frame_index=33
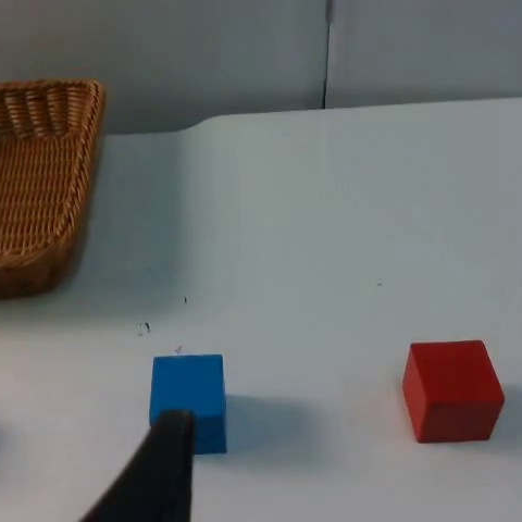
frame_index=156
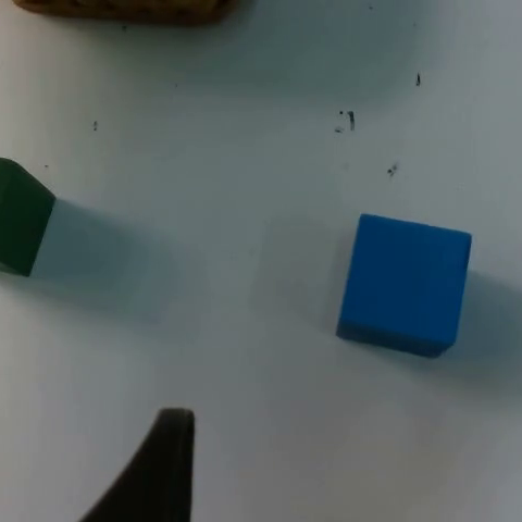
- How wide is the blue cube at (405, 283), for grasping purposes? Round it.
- approx. 5 cm
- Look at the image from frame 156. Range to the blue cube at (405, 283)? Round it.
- approx. 29 cm
